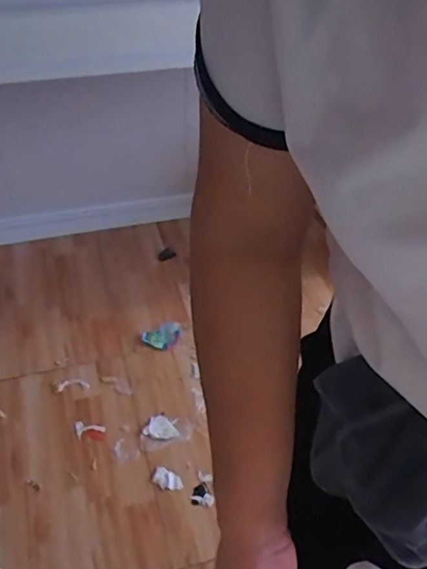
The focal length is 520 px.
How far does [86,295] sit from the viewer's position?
1586 millimetres

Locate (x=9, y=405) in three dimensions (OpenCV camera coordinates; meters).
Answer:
(-0.539, 0.320, 1.336)

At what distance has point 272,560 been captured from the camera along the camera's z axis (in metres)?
0.369

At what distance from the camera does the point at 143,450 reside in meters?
1.249

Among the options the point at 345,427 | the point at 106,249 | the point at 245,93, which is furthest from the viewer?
the point at 106,249

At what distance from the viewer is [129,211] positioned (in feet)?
5.810

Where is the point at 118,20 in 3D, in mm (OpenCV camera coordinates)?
(-246, -674, 1343)

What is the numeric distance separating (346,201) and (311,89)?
4.9cm

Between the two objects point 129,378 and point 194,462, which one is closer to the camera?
point 194,462

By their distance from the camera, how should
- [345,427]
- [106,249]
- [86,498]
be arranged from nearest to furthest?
[345,427] → [86,498] → [106,249]

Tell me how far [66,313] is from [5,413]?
0.346 metres

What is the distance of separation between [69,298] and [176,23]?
0.839 metres

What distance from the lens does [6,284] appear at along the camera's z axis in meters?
1.629

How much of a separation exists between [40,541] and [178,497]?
0.317m

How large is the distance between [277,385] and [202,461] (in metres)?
0.954

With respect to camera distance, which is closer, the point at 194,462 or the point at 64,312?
the point at 194,462

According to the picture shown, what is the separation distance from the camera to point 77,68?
132.0cm

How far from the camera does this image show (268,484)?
0.374 metres

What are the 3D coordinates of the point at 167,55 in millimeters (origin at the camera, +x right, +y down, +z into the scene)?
(-128, -634, 1453)

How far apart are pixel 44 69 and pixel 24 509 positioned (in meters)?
1.054

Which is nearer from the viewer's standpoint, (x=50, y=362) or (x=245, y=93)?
(x=245, y=93)

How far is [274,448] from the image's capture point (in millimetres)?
379

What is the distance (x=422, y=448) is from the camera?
33.2cm
